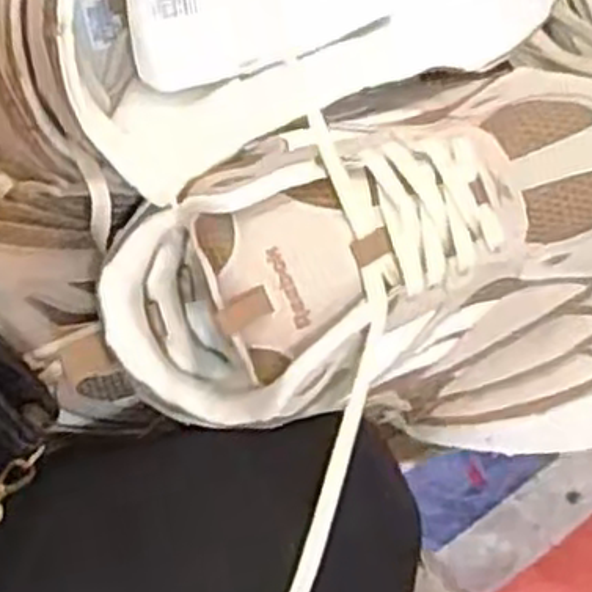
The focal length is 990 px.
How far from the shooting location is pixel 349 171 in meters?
0.398

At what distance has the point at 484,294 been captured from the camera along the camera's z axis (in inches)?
16.91

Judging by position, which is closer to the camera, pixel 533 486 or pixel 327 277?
pixel 327 277

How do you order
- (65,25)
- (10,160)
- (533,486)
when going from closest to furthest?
1. (65,25)
2. (10,160)
3. (533,486)

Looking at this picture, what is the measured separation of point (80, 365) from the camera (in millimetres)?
469

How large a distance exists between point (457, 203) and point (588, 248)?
0.199 ft

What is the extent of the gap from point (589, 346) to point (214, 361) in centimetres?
17.1

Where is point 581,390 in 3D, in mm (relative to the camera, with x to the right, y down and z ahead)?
(131, 43, 480)

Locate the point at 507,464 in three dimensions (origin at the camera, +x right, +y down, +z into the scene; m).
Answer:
(0.167, 0.132, 0.825)

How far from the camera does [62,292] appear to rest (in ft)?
1.473

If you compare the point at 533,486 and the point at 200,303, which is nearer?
the point at 200,303

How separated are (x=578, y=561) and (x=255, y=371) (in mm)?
495

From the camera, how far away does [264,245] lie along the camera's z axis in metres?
0.391

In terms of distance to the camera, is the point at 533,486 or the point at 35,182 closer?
the point at 35,182

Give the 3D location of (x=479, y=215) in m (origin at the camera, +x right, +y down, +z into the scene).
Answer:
(0.074, -0.033, 0.410)

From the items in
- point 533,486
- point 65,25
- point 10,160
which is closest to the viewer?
point 65,25

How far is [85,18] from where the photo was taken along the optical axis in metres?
0.460

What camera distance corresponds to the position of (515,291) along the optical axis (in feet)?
1.427

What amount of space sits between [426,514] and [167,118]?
17.94 inches

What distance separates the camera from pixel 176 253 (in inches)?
17.12

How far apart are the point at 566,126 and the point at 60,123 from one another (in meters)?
0.210

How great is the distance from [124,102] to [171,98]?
0.022 m

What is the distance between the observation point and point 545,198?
41.1 cm
